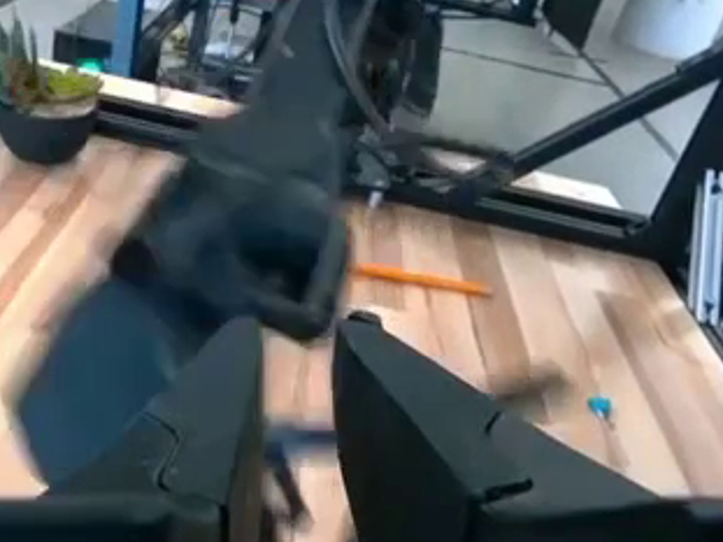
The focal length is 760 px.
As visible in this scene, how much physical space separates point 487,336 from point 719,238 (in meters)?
0.307

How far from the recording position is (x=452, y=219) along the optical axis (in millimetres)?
838

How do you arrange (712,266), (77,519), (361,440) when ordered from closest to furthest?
1. (77,519)
2. (361,440)
3. (712,266)

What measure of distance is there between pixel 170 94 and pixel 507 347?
1.719 ft

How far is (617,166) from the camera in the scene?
132.33 inches

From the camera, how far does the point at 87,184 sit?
2.266ft

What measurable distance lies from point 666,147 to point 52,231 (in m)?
3.567

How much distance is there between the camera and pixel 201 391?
79 mm

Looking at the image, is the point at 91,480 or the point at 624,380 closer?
the point at 91,480

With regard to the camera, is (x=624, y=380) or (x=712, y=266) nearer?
(x=624, y=380)

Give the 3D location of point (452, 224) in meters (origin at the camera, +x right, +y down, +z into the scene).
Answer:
(0.092, -0.051, 0.826)

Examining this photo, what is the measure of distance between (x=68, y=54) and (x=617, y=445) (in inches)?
77.62

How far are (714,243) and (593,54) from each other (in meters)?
4.664

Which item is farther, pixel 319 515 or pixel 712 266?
pixel 712 266

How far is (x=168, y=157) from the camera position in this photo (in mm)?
789

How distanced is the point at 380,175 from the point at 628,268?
0.277 metres

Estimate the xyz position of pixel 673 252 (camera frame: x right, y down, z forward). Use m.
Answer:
(0.324, -0.022, 0.860)

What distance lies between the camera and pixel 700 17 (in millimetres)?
4728

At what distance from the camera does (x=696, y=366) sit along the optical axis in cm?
71.2

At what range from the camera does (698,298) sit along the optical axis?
2.612ft

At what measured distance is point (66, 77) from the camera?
69.2 cm

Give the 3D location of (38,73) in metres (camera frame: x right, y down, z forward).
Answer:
(-0.309, -0.189, 0.674)

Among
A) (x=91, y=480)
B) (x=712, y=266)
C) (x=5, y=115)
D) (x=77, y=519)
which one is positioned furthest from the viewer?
(x=712, y=266)
